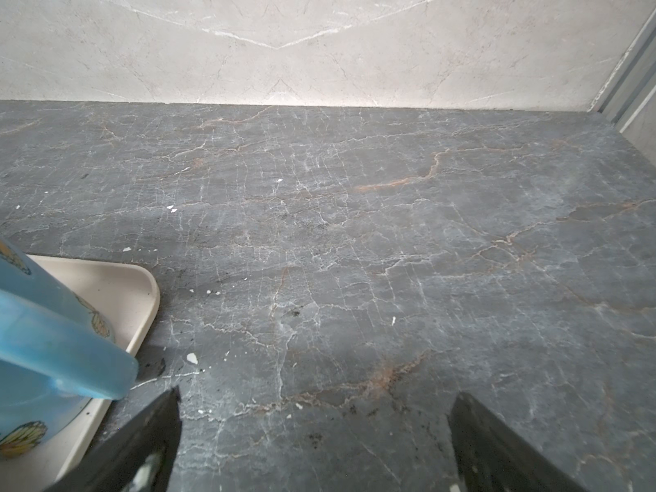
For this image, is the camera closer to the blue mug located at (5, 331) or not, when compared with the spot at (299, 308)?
yes
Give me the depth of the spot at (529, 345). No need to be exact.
18 cm
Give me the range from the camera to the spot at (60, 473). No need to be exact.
14 cm
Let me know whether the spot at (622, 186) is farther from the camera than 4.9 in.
yes
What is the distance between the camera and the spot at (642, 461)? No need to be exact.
14 cm
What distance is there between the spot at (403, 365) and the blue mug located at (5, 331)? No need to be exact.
18 cm
